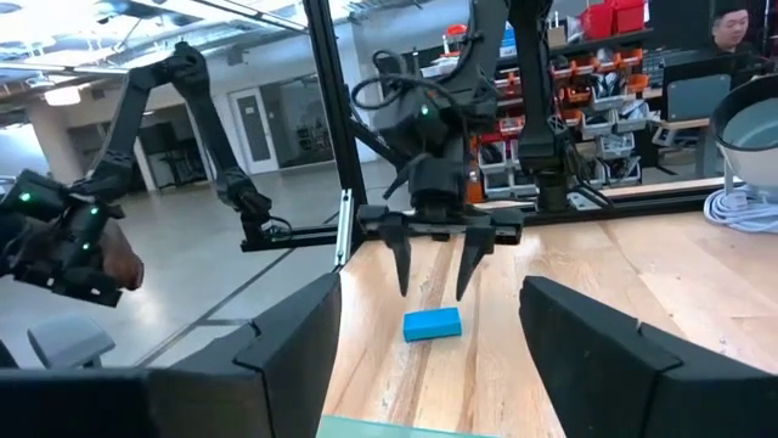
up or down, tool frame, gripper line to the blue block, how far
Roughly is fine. 19 centimetres down.
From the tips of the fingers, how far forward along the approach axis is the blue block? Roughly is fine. 26 centimetres.
